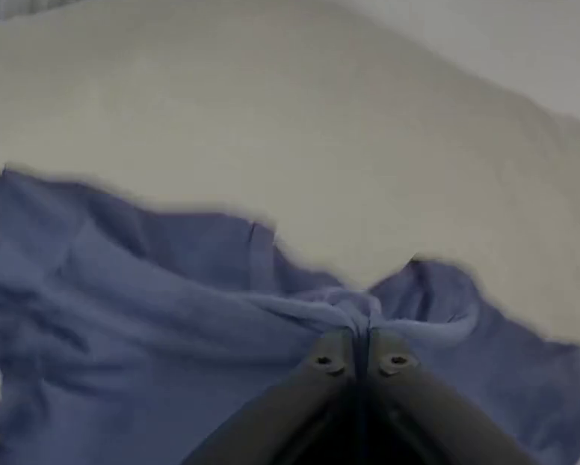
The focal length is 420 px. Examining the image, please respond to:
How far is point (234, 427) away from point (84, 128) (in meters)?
0.392

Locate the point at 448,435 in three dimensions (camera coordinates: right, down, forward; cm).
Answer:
(2.7, 3.8, 6.9)

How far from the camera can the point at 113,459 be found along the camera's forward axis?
209 millimetres

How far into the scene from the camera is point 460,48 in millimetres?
938

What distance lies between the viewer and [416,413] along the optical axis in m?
0.077

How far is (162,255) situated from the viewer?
309 mm

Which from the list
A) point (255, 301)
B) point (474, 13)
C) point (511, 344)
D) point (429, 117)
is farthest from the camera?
point (474, 13)

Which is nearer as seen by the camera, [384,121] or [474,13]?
[384,121]

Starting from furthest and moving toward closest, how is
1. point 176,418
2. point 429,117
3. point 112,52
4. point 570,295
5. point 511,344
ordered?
point 429,117, point 112,52, point 570,295, point 511,344, point 176,418

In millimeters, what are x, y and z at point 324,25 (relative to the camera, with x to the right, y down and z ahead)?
(62, -429, 810)

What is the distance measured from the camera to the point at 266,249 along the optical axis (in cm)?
33.1

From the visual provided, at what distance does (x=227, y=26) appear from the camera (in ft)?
2.167

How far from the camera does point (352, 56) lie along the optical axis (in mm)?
715

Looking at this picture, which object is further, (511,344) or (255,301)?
(511,344)

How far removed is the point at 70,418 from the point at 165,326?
0.084 m

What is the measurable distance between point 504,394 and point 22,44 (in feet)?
2.132

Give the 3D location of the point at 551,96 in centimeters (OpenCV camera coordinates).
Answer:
(68.0, -33.6, 92.3)

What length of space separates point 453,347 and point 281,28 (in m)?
0.646

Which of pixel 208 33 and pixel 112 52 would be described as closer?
pixel 112 52

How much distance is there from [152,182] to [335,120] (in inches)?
10.01

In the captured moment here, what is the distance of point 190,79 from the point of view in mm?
499

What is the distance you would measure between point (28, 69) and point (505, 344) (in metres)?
0.571

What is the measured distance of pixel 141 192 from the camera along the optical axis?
0.355m
